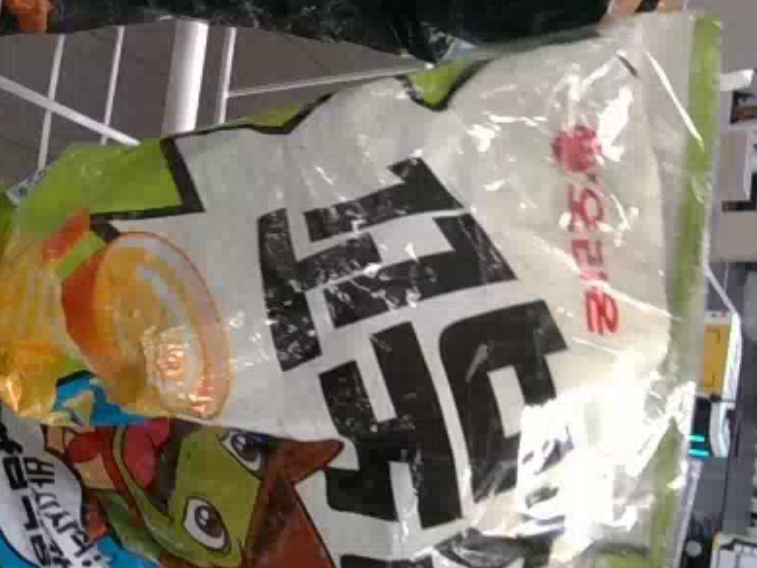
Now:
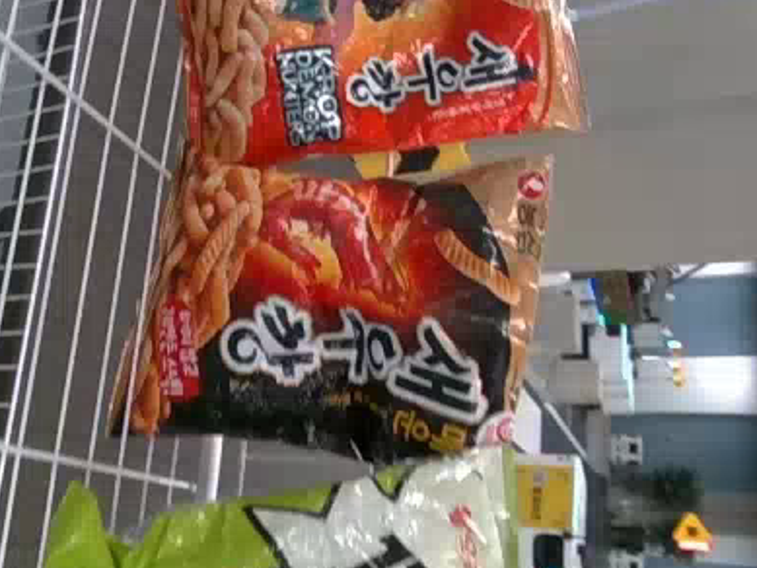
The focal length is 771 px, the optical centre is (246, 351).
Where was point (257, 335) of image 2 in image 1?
out of view
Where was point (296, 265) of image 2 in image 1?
out of view
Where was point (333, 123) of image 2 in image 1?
out of view
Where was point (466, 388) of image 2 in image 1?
out of view
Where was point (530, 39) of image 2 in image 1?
out of view
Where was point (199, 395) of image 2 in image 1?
out of view
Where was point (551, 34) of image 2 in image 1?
out of view
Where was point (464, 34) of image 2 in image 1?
out of view
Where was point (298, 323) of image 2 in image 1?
out of view
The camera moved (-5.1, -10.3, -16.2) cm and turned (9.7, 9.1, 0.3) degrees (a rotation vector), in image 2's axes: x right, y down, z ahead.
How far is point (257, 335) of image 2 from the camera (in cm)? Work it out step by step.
Same point in image 1: out of view, so can't triangulate
Depth by eye ≈ 36.9 cm
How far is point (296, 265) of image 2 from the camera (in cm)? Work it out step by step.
Same point in image 1: out of view, so can't triangulate
Depth by eye ≈ 36.7 cm
